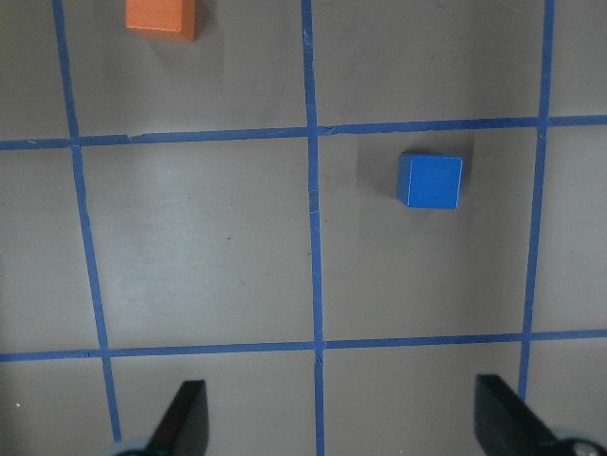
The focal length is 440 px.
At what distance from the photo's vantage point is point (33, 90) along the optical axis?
44.1cm

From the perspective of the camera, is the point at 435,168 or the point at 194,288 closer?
the point at 435,168

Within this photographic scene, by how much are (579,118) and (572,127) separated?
0.037 feet

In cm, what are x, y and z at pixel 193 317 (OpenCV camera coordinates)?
(-13.0, 10.5, 49.6)

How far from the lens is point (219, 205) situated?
18.47 inches

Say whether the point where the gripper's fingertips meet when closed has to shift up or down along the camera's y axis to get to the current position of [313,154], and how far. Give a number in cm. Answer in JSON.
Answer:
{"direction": "up", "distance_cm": 13.4}

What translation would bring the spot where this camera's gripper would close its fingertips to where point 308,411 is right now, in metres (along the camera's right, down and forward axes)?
(-0.011, 0.163, 0.364)

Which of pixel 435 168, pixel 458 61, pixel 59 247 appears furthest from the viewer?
pixel 59 247

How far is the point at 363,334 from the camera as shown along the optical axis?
502mm

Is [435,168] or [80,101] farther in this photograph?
[80,101]

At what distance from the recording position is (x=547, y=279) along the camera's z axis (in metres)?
0.488

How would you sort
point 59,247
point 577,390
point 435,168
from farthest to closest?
point 577,390 > point 59,247 > point 435,168

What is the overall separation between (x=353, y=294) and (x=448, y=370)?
0.483ft

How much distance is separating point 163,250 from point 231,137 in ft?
0.474

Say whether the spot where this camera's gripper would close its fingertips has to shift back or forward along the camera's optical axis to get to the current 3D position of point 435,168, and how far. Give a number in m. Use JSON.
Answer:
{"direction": "forward", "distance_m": 0.252}

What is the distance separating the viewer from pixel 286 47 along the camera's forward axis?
43.6cm

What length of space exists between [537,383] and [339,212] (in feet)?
1.030

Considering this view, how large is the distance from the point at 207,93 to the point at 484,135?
288 millimetres

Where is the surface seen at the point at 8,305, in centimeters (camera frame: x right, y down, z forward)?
(-33.8, 9.0, 49.0)

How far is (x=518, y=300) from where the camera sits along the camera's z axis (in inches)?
19.43

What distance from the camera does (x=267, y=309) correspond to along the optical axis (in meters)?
0.495

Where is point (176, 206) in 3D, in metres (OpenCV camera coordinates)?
(-0.141, -0.020, 0.469)

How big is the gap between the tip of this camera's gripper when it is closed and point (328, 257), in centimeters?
32.4

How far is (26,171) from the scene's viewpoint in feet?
1.504

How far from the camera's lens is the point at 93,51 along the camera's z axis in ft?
1.425

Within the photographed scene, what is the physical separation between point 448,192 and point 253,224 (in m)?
0.203

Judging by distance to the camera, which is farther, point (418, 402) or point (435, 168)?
point (418, 402)
